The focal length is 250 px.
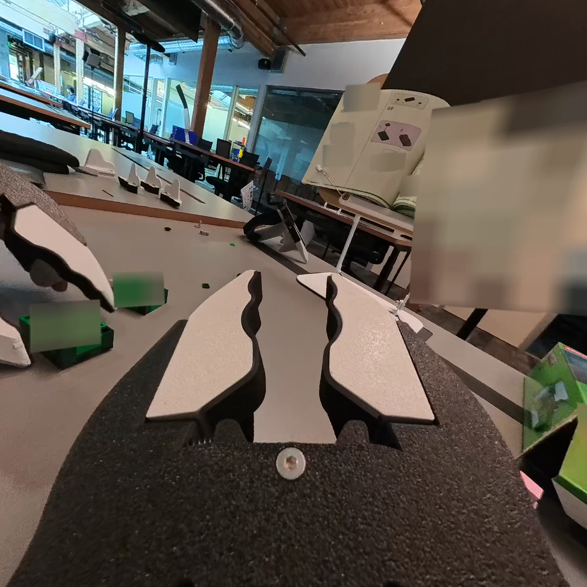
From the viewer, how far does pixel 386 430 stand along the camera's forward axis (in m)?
0.062

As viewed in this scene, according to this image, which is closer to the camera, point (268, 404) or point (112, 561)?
point (112, 561)

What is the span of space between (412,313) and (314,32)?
5781mm

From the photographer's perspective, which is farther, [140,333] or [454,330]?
[454,330]

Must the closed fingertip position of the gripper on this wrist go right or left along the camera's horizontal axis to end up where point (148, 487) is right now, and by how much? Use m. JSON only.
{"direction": "left", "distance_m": 0.027}

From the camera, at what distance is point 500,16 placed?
1.182 feet

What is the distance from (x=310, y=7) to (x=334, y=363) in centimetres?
613.1

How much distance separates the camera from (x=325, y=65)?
4158 millimetres

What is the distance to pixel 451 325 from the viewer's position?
2.920m

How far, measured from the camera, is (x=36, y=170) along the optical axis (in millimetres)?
422

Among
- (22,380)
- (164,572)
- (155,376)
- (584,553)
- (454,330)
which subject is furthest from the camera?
(454,330)

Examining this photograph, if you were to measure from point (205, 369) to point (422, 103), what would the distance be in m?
0.489

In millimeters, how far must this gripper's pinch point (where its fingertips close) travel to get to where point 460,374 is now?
338

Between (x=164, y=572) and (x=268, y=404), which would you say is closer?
(x=164, y=572)

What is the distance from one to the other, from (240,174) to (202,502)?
12.435ft

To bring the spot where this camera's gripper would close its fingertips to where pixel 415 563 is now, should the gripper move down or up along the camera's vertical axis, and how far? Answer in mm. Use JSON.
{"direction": "down", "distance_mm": 51}

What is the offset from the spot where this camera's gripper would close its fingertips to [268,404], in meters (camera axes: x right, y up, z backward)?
(-0.020, -0.097, -0.051)

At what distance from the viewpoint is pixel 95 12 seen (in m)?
4.580

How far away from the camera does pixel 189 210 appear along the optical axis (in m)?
0.594

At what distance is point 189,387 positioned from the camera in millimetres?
68

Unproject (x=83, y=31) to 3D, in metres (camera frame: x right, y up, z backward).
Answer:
(-4.126, 5.139, -4.828)

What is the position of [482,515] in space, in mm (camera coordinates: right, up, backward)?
(35, -41, -46)

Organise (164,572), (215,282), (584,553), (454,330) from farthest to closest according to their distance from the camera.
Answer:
(454,330) → (215,282) → (584,553) → (164,572)

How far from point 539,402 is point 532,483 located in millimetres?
182

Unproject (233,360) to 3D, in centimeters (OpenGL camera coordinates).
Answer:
(-1.9, -2.1, -7.6)

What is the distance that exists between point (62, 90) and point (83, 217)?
733.2cm

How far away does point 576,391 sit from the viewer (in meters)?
0.234
